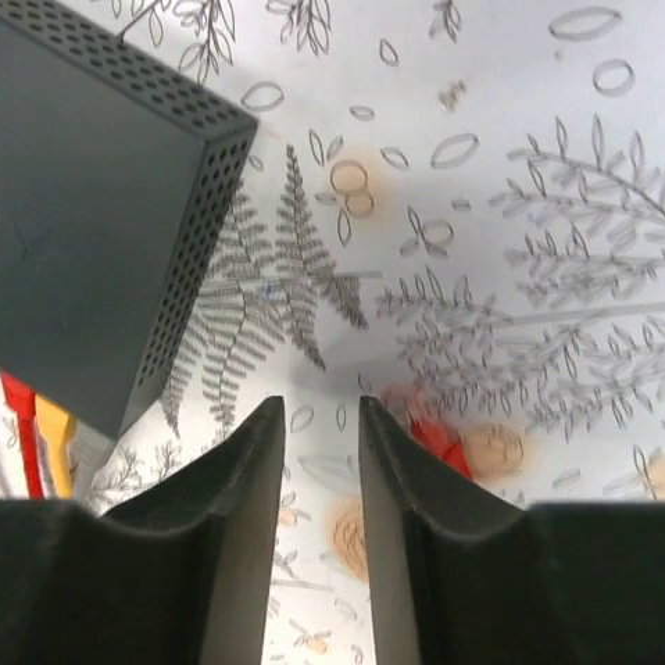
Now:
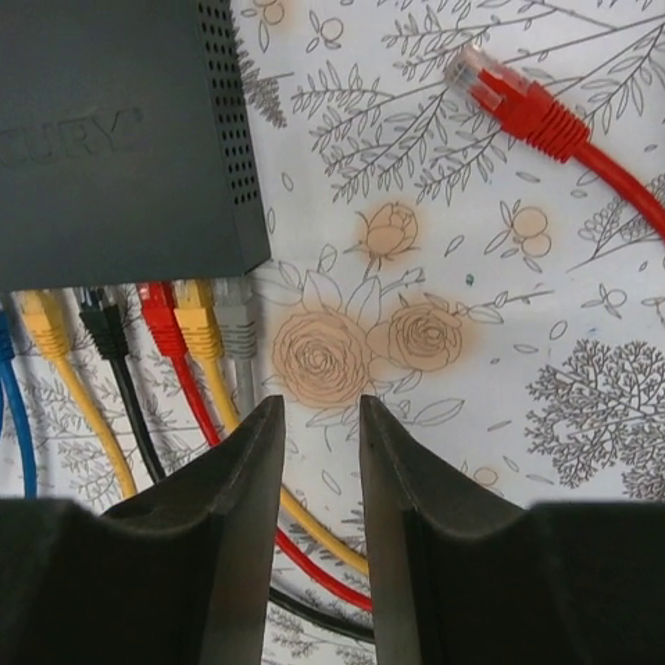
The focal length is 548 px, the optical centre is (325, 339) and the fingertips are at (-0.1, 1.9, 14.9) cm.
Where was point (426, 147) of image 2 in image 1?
[547, 379]
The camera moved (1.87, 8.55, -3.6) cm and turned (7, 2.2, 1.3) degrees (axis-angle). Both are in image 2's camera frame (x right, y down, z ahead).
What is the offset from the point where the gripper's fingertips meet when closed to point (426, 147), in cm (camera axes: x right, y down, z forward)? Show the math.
In image 1: (547, 379)
Lens distortion: small
Corrected for the turn = (547, 379) rotated by (-7, -2.2, -1.3) degrees = (528, 441)
Shift in y = 441 − 147 = 294 px
Pixels from centre = 441 − 339 = 102 px
Depth = (focal length × move down − pixels from centre × move ahead) ÷ shift = (548 × 8.55 − 102 × (-3.6)) ÷ 294 = (4685.4 − (-367.2)) ÷ 294 = 5052.6 ÷ 294 = 17.2 cm
Right of the camera = (x − centre x) × depth ÷ focal length = (426 − 325) × 17.2 ÷ 548 = 3.2 cm
Down from the camera = (y − centre y) × depth ÷ focal length = (147 − 339) × 17.2 ÷ 548 = -6.0 cm
From the fingertips = (right, down, depth) − fingertips = (3.2, -6.0, 17.2) − (-0.1, 1.9, 14.9) = (3.3, -7.9, 2.3) cm
Between the fingers? no
